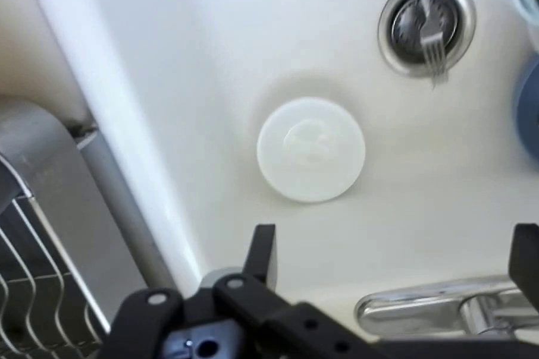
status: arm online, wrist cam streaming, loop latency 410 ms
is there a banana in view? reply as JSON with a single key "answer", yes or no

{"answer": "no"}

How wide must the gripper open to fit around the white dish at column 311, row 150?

Around 0.139 meters across.

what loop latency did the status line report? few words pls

410 ms

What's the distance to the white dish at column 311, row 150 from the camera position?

About 0.569 meters from the camera.

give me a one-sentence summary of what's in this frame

A wrist camera looks down into a white sink with a round white dish, a fork over the drain, a chrome faucet base, part of a blue item at the right edge, and a metal rack on the left.

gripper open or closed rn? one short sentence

The gripper is open.

